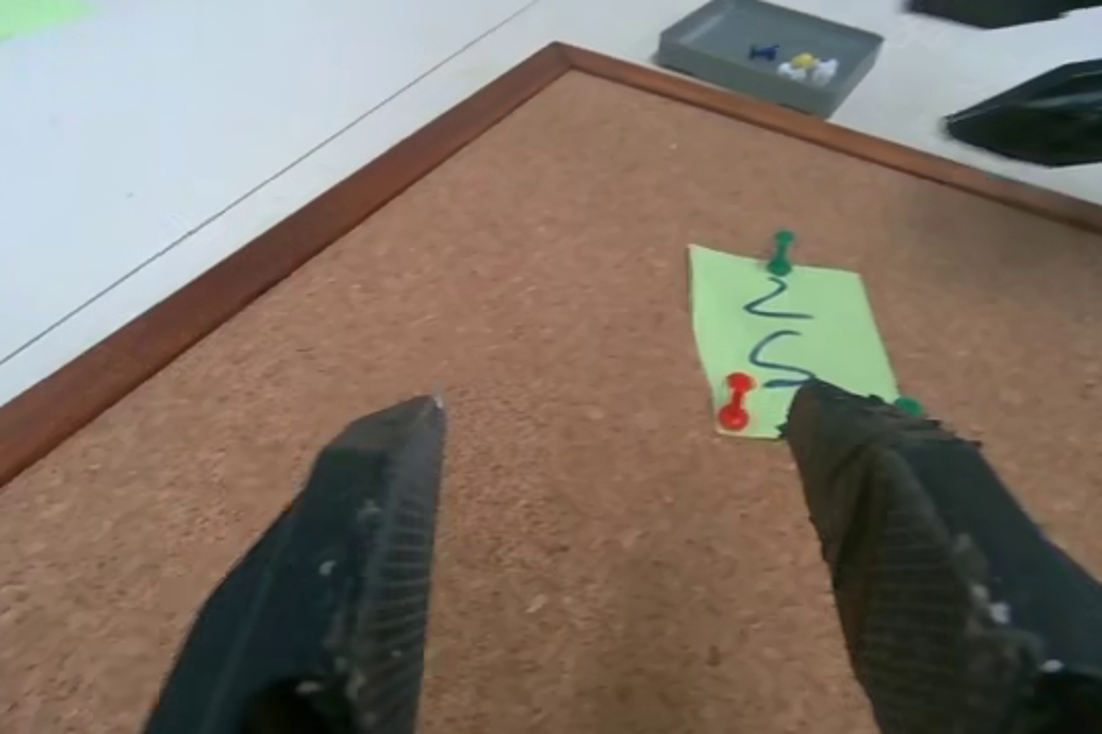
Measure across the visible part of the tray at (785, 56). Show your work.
Actual size ≈ 9.4 cm
Opposite edges: (674, 25), (862, 79)
Size in pixels = sqrt((862 - 674)^2 + (79 - 25)^2) = 196 px
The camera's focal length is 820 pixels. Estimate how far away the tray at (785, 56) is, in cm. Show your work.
Distance = focal length * actual size / size in pixels = 820 * 9.4 / 196 = 39.3 cm
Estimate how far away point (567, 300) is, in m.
0.229
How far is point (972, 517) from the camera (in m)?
0.069
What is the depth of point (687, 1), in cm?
46.5
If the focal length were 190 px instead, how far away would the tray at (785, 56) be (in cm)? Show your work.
Distance = focal length * actual size / size in pixels = 190 * 9.4 / 196 = 9.1 cm
